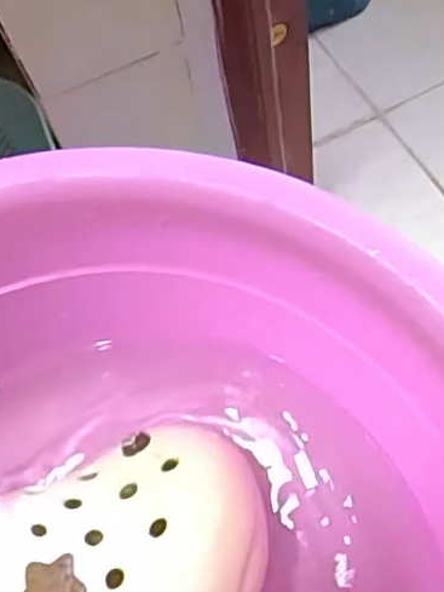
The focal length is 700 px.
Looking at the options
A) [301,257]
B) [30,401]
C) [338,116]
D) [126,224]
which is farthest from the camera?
[338,116]

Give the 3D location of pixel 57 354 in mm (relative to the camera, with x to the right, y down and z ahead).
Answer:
(-93, 32, 411)

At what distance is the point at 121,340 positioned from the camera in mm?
411

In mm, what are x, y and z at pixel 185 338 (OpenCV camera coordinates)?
(-20, 23, 404)

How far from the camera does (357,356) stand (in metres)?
0.343

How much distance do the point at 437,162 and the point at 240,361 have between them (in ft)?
1.318

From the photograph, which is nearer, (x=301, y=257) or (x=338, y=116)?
(x=301, y=257)

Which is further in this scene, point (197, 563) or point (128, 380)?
point (128, 380)

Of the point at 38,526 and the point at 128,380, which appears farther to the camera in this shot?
the point at 128,380

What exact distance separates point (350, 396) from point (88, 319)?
0.488ft

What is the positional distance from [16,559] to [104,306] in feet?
0.435

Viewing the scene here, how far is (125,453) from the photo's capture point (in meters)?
0.357

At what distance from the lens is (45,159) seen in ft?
1.095

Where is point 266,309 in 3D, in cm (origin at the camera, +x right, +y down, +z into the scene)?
(2.3, 0.7, 36.1)

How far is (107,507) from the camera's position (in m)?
0.337

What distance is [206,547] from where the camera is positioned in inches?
12.63

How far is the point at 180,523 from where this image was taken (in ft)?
1.063

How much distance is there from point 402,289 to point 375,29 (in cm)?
68.4

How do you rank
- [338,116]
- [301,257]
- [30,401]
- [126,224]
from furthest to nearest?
[338,116] > [30,401] > [126,224] > [301,257]

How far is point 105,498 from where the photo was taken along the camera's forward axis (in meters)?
0.342

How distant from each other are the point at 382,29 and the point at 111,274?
2.153ft

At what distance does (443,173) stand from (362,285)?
1.463ft

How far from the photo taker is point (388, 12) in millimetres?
889
